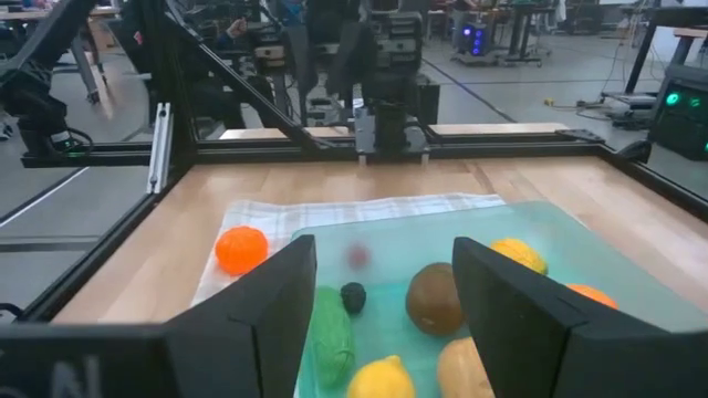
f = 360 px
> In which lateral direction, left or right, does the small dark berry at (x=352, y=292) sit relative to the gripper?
left
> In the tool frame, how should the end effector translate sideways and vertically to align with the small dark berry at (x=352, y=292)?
1.1 cm to the left and 13.3 cm down
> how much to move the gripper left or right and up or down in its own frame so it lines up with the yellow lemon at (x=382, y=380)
0.7 cm to the right and 12.4 cm down
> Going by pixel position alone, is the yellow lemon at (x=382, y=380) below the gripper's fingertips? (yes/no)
yes
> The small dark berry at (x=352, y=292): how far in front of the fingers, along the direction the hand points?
16.9 cm
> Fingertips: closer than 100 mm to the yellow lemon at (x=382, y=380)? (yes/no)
no
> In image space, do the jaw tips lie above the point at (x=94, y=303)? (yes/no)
yes
